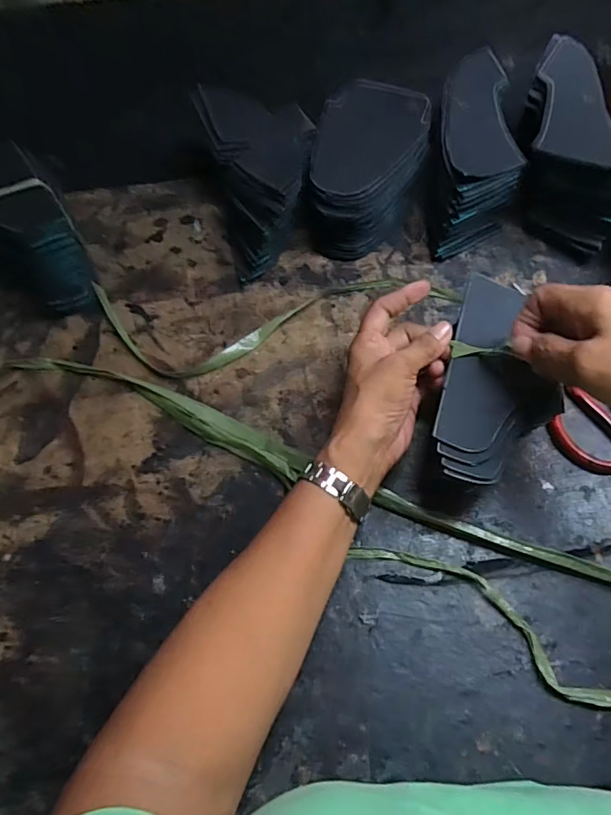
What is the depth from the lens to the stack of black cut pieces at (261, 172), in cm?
50.8
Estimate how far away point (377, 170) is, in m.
0.47
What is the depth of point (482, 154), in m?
0.47
